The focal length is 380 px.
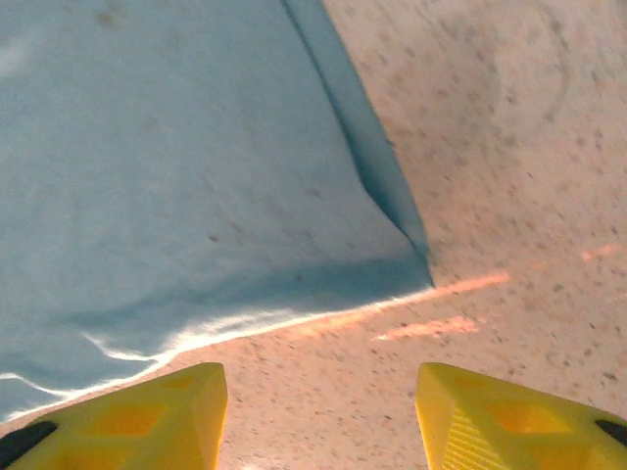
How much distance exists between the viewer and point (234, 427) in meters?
0.23

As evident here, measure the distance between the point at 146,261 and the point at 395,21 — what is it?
6.19 inches

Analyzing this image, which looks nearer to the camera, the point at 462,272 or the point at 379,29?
the point at 379,29

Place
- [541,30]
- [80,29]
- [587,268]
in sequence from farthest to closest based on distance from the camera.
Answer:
[80,29] > [587,268] > [541,30]

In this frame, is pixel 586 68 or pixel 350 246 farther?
pixel 350 246

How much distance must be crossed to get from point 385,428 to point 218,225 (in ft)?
0.43

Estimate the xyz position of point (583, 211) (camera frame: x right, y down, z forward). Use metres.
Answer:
(0.091, -0.009, 0.129)

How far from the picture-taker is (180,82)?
0.502 ft

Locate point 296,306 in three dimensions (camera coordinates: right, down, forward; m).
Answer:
(-0.009, 0.031, 0.176)

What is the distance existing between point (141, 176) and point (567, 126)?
17.0cm

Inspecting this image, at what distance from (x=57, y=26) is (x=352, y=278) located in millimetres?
163

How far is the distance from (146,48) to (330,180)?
9.1 centimetres

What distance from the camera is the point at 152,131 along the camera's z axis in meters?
0.17

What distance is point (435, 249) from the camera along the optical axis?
0.490ft

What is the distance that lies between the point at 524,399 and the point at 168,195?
0.518 feet

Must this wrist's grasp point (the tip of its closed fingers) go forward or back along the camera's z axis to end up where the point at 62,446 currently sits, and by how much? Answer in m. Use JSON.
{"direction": "back", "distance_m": 0.035}

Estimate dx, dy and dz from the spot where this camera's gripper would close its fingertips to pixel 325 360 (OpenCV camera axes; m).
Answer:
(0.004, 0.025, 0.094)

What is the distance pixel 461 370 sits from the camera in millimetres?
84

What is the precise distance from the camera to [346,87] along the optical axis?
5.33 inches

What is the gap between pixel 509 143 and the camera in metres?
0.13

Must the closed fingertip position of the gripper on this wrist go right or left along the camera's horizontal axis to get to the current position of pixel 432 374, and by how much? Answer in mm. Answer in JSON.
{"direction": "right", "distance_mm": 24}

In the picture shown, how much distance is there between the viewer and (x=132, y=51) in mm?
154

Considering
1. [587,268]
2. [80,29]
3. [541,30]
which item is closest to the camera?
[541,30]

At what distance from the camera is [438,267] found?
0.15 m

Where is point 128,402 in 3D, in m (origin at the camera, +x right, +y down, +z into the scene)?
(-0.035, 0.030, 0.071)

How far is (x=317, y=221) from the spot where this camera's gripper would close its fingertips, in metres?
0.08
